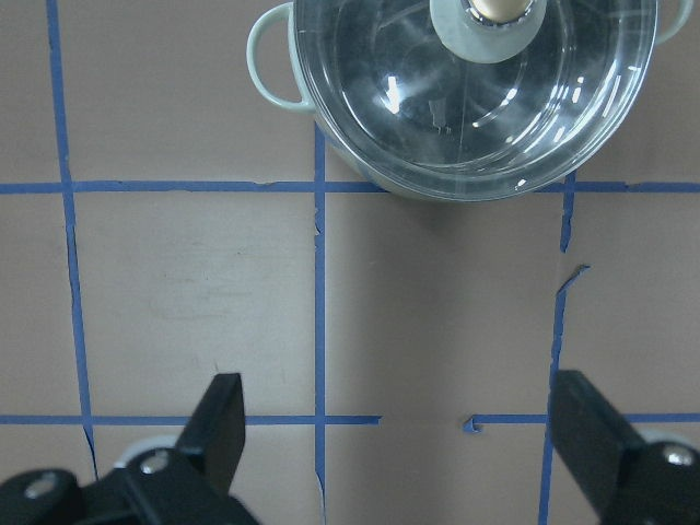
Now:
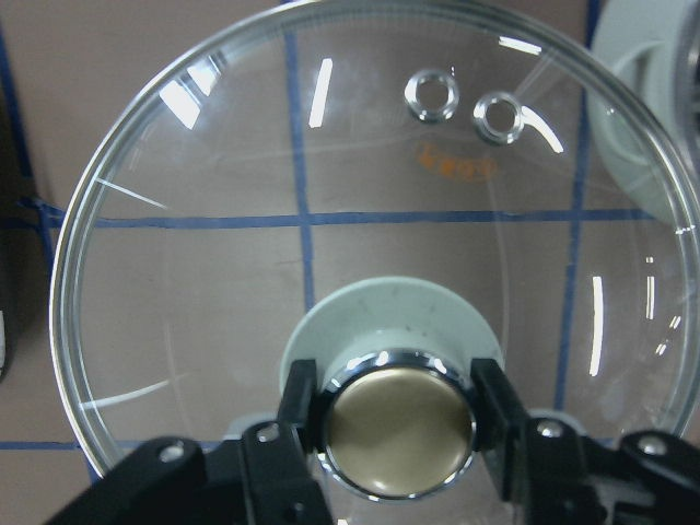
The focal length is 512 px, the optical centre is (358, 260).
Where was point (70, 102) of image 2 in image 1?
out of view
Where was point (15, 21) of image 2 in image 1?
out of view
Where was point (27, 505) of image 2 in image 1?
out of view
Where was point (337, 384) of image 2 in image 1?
moved
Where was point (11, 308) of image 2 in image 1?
out of view
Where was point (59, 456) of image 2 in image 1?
out of view
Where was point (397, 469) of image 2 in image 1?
out of view
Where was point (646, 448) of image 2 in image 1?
on the gripper
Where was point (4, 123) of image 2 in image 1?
out of view
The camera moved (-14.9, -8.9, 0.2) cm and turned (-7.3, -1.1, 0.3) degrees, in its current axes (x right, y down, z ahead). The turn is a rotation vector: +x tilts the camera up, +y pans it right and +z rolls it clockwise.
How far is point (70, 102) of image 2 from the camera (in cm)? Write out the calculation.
In image 1: out of view, so can't triangulate
Estimated depth ≈ 44.3 cm
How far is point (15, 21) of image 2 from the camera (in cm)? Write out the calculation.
In image 1: out of view, so can't triangulate
Estimated depth ≈ 42.4 cm
